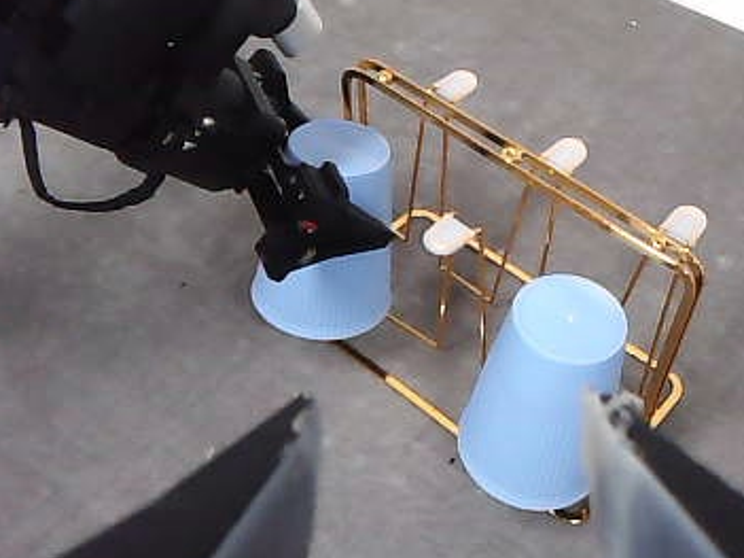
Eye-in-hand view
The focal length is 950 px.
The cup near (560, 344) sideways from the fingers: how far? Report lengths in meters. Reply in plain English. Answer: Seen from the wrist camera, the cup near (560, 344) is offset from the fingertips by 0.042 m right.
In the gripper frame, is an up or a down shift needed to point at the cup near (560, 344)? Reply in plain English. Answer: In the gripper frame, pointing straight at the cup near (560, 344) requires the gripper to move down.
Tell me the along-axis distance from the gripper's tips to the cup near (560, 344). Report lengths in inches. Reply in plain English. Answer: Along the tool axis, the cup near (560, 344) sits beyond the tool tip by 10.7 in.
